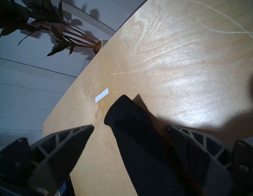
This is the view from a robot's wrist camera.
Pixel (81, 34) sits 1.3 m from the camera.
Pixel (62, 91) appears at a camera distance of 2.4 m.
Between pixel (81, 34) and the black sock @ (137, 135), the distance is 1.5 m.
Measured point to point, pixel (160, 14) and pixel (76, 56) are 2.0 m apart.
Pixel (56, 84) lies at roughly 2.1 m from the camera.
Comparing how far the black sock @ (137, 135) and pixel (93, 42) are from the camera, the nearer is the black sock @ (137, 135).
